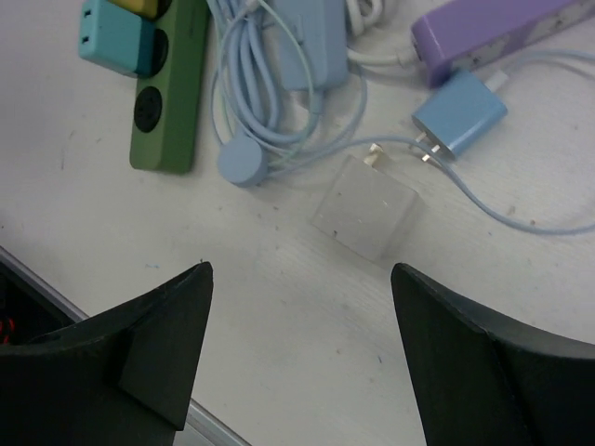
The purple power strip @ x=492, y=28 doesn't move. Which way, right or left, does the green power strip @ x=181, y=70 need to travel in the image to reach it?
right

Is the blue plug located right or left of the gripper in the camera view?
right

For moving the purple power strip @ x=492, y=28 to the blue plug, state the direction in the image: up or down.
down

